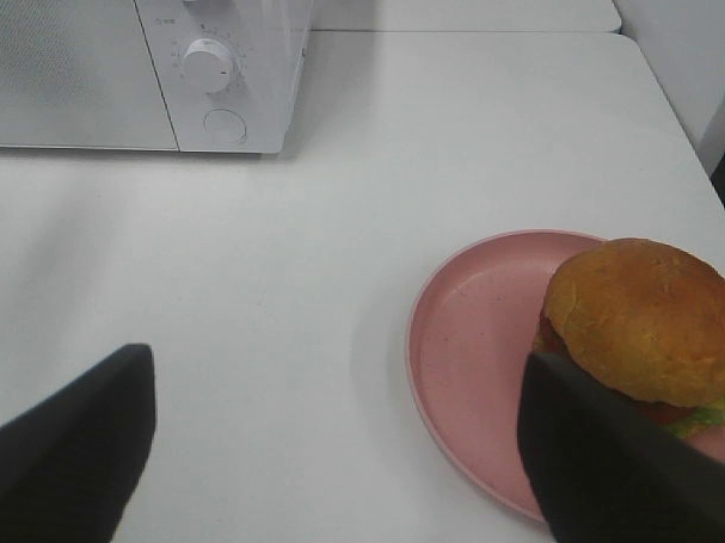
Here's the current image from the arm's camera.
After a 51 centimetres push forward along its pointing axis, is the end effector still shy of the pink plate at (474, 329)?

no

Tell the distance of the fingers tips to the burger at (641, 321). (in cm)

21.1 centimetres, roughly.

left or right of the gripper, the pink plate at (474, 329)?

Right, as far as I can tell.

